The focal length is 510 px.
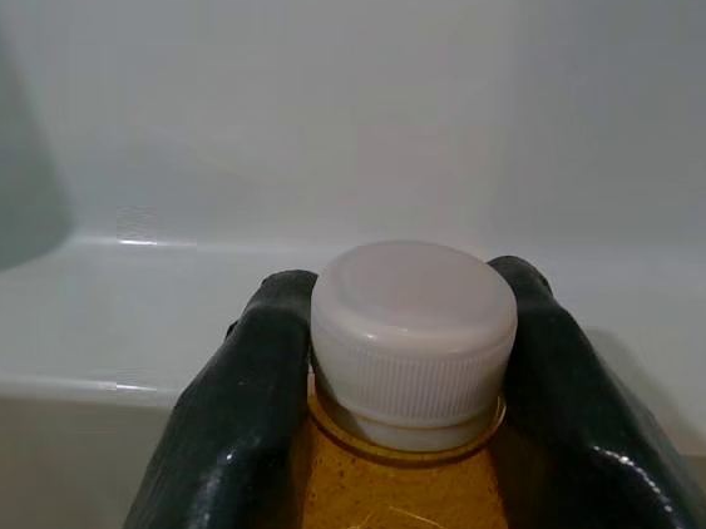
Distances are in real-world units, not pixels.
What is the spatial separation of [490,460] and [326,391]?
2.5cm

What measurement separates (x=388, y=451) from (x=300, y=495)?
13mm

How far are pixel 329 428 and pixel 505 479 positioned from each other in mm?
25

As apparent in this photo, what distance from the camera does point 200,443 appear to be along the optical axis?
0.057m

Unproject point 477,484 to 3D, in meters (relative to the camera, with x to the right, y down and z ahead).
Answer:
(0.017, 0.030, 0.070)

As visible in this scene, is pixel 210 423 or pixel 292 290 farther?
pixel 292 290

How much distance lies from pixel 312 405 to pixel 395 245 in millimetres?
29

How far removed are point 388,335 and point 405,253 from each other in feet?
0.070

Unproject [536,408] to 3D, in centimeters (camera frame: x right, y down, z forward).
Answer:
(2.3, 1.8, 6.4)

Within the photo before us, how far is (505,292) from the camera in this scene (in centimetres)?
7.2

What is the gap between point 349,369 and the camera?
0.216ft

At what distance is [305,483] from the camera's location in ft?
0.225

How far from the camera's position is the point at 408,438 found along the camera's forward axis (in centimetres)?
6.8

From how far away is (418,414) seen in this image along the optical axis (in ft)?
0.214

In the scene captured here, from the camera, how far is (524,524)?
0.219 feet

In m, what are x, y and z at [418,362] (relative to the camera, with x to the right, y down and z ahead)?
(0.008, 0.012, 0.062)

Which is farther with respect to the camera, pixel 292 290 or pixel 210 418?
pixel 292 290

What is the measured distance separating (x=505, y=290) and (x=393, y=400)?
0.023 metres

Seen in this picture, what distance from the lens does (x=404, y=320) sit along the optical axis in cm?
6.5

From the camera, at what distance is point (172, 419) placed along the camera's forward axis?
0.205 feet
